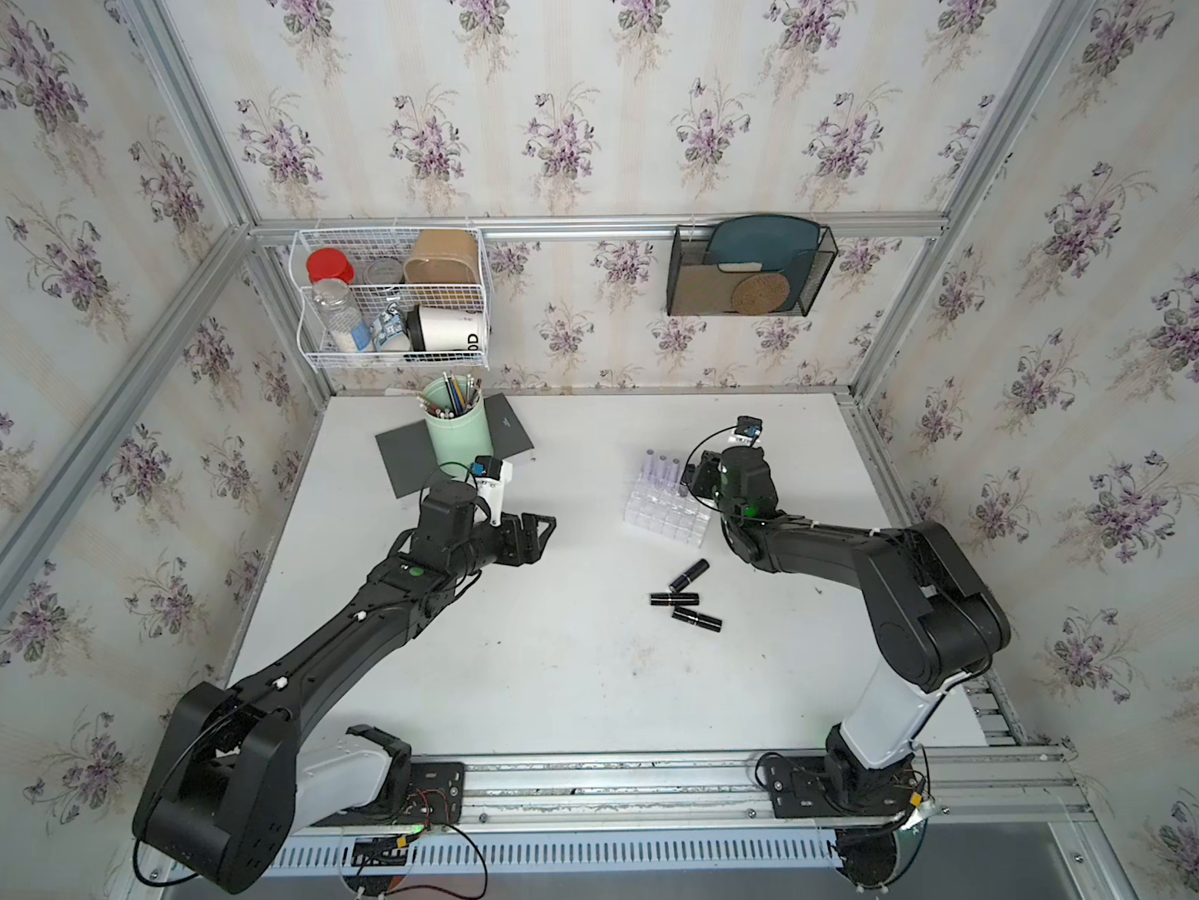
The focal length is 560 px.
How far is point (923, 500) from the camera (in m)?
1.085
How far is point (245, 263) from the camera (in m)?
0.979
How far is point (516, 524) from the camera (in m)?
0.732
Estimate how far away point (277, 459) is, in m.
1.092
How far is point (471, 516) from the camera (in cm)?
66.7
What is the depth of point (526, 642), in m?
0.883
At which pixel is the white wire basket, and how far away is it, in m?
(402, 297), 0.961 m
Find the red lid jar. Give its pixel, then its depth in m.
(323, 262), 0.938 m
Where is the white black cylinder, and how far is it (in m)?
(427, 329), 0.936 m
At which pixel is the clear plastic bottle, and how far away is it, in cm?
(333, 302), 85.9 cm
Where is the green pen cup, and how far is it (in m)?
(456, 415), 0.919 m
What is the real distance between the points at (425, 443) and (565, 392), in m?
0.373
